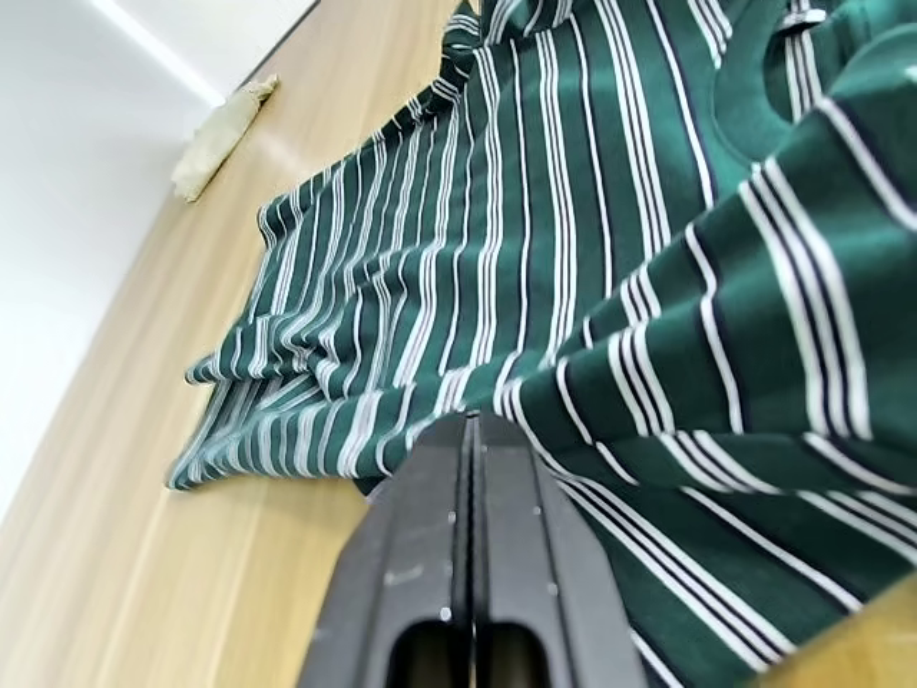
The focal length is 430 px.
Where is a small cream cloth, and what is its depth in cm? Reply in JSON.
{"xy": [211, 144], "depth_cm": 63.4}
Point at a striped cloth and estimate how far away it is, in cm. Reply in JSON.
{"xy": [628, 237], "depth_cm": 16.0}
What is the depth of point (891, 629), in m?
0.09
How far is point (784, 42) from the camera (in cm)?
15.3
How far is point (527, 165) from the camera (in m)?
0.21
